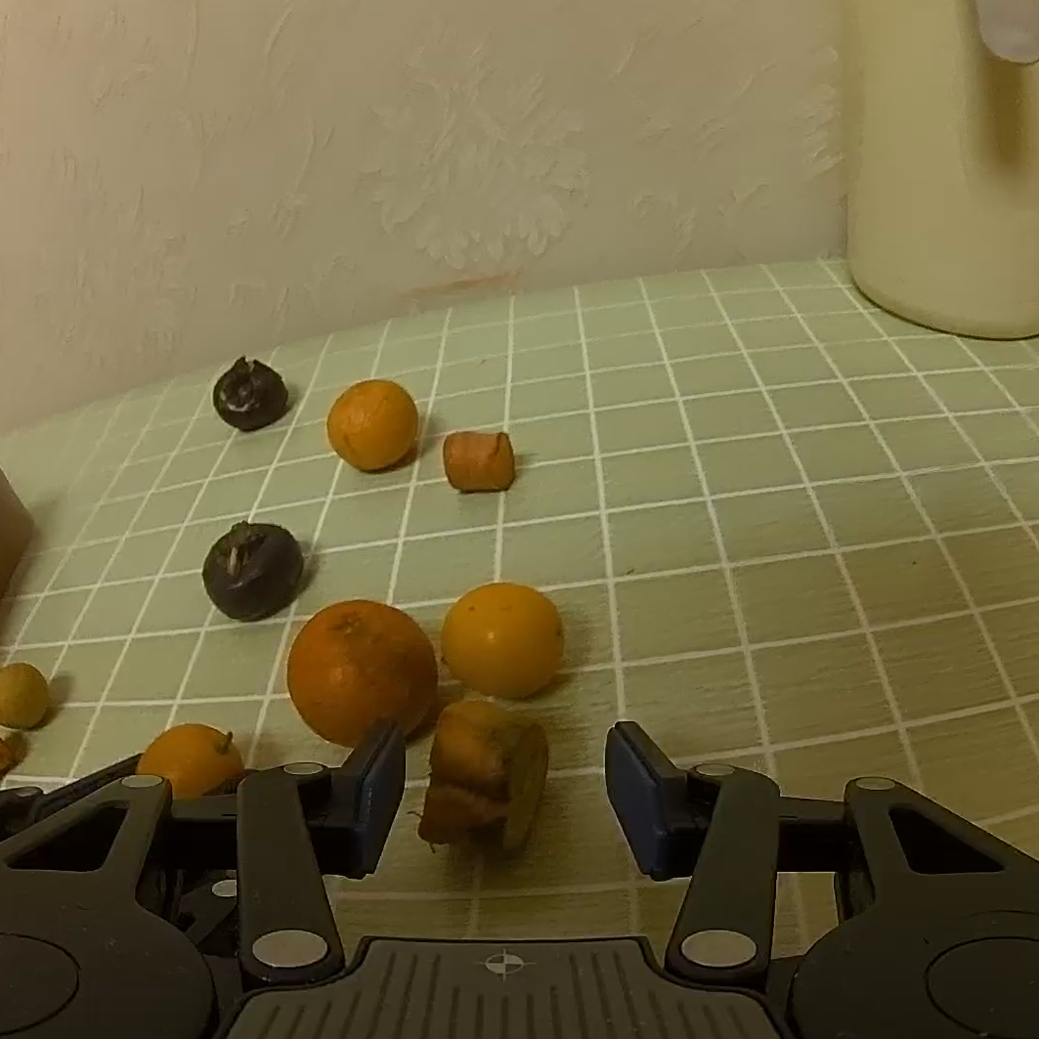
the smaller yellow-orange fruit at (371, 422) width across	39 millimeters
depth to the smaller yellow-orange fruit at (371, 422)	291 millimeters
